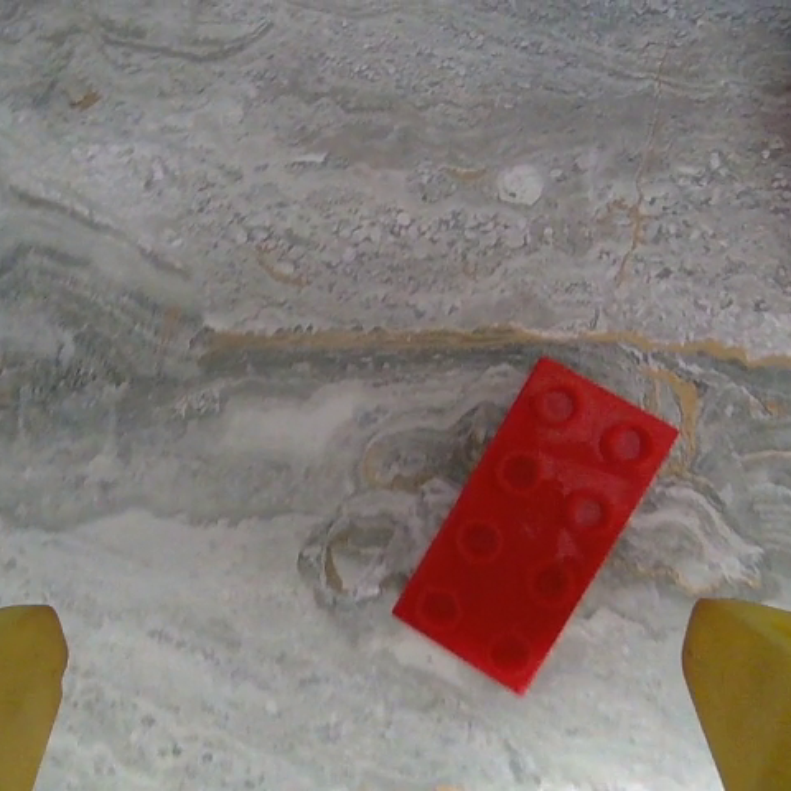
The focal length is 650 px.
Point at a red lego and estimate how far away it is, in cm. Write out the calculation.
Location: (574, 457)
Edges: (457, 654), (611, 394)
Apparent size = sqrt((611 - 457)^2 + (654 - 394)^2) = 302 px
Physical size: about 6.2 cm
Depth = focal length * physical size / apparent size = 650 * 6.2 / 302 = 13.3 cm
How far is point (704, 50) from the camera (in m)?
0.15
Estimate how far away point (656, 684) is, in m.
0.14
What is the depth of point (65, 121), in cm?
17.7
